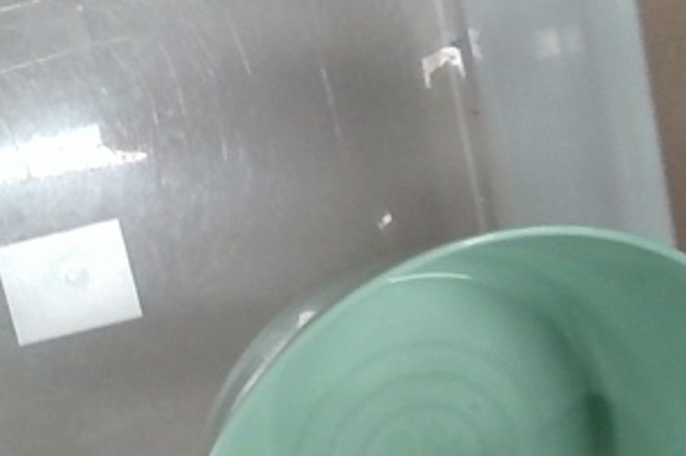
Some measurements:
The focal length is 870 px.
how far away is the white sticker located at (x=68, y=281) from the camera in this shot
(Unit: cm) 30.7 cm
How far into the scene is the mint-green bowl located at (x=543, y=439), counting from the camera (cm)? 19.2 cm
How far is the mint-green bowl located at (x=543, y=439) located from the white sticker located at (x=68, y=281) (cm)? 17.4 cm
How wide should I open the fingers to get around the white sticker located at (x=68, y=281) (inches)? 1.7 in
